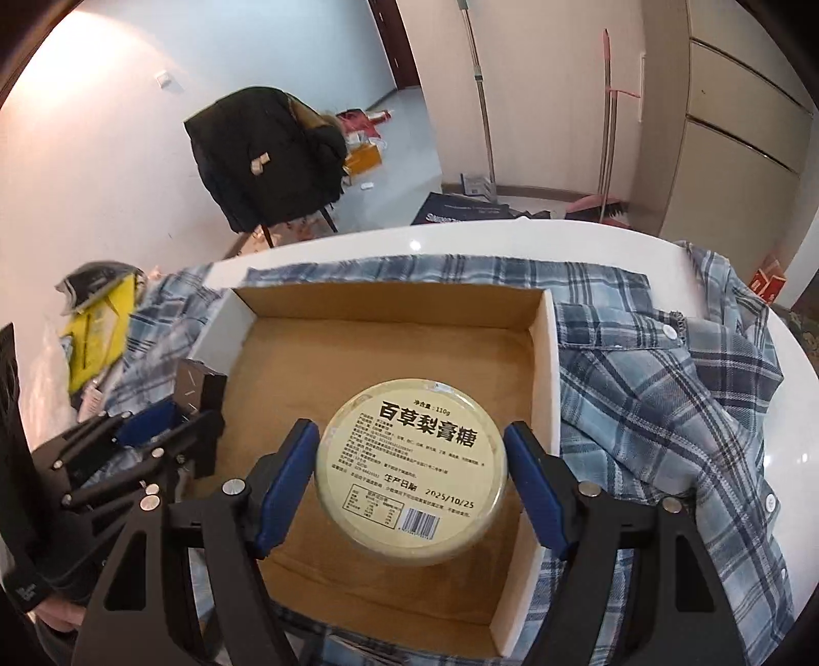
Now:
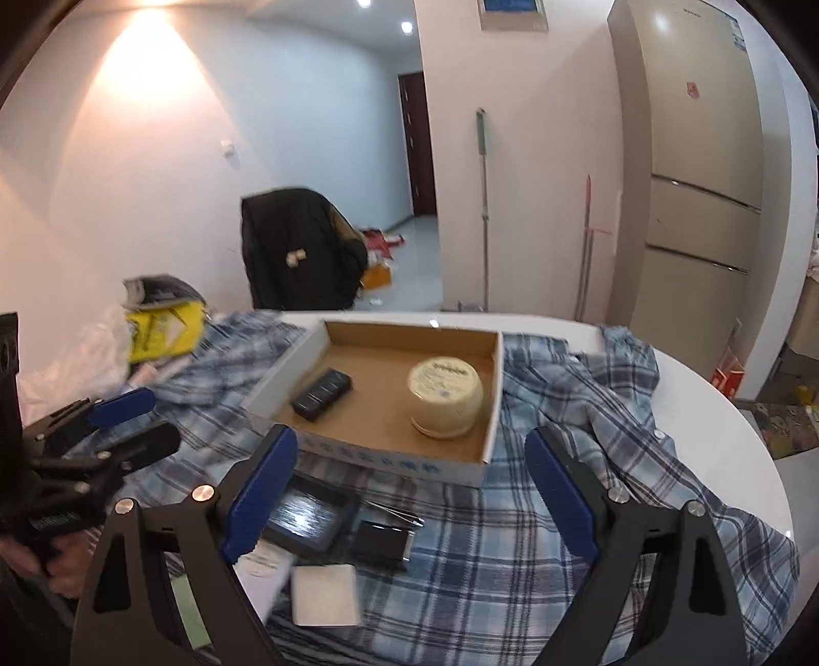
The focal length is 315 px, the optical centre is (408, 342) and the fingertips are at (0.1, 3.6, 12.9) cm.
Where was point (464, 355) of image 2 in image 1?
[474, 328]
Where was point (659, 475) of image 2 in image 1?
[749, 586]
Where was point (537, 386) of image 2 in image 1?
[614, 401]
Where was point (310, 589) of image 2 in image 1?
out of view
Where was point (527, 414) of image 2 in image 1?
[593, 467]
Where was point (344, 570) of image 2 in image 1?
out of view
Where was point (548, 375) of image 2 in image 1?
[633, 375]
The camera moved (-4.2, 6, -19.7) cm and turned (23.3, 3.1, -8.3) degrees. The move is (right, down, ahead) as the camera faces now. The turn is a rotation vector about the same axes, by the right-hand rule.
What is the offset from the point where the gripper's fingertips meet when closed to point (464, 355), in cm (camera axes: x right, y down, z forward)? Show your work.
Same point in image 1: (474, 328)
Lens distortion: small
With the camera's turn undone = (474, 328) rotated by (-23.3, -3.1, 8.3) degrees = (452, 470)
Shift in y = 470 - 355 = 115 px
Pixels from centre = 470 - 342 = 128 px
Depth = (focal length × move down - pixels from centre × move ahead) / shift = (315 × 6 - 128 × (-19.7)) / 115 = (1890 - (-2521.6)) / 115 = 4411.6 / 115 = 38.4 cm
Right of the camera ≈ 6.9 cm
Down from the camera ≈ 1.7 cm
From the fingertips = (right, down, depth) - fingertips = (6.9, 1.7, 38.4) - (0.1, 3.6, 12.9) = (6.8, -1.9, 25.5) cm
Is that point where the fingertips would close? no
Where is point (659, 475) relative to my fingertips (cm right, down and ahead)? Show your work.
Same point in image 1: (749, 586)
Lens distortion: too large to triangulate
Estimated depth ≈ 18.4 cm
Right of the camera ≈ 21.2 cm
Down from the camera ≈ 11.2 cm
From the fingertips = (right, down, depth) - fingertips = (21.2, 11.2, 18.4) - (0.1, 3.6, 12.9) = (21.1, 7.6, 5.5) cm
Is that point where the fingertips would close? no
